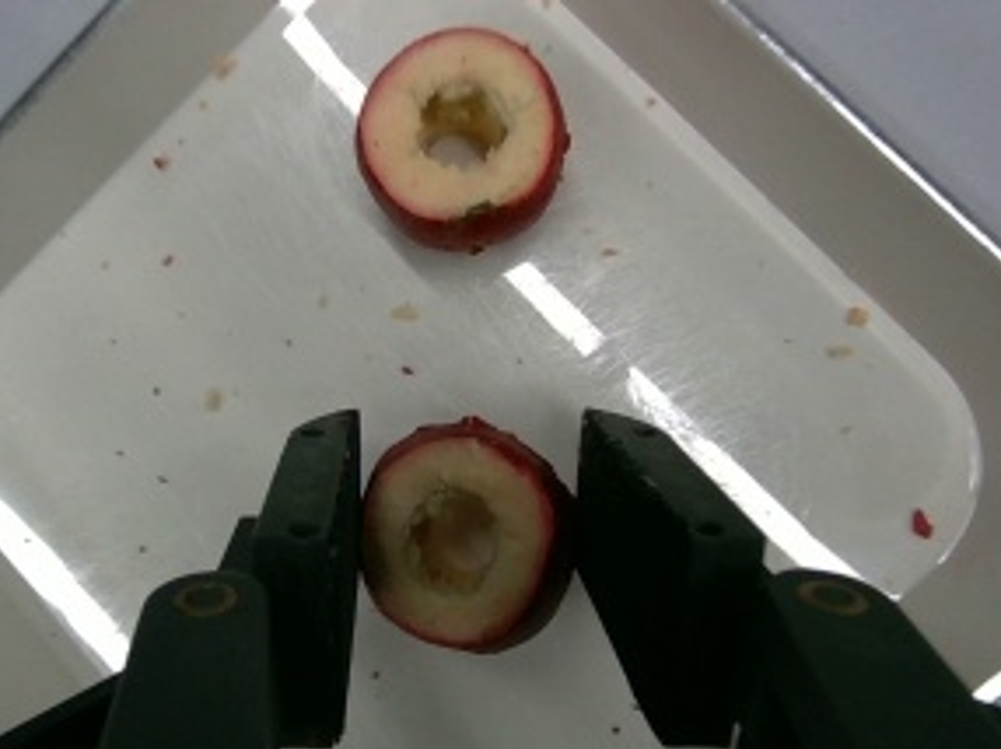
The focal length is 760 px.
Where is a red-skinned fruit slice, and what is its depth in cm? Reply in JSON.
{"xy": [460, 131], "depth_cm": 11.1}
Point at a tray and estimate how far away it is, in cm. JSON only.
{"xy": [152, 292], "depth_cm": 12.8}
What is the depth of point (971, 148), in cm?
11.2
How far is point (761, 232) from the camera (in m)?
0.11
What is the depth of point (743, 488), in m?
0.11
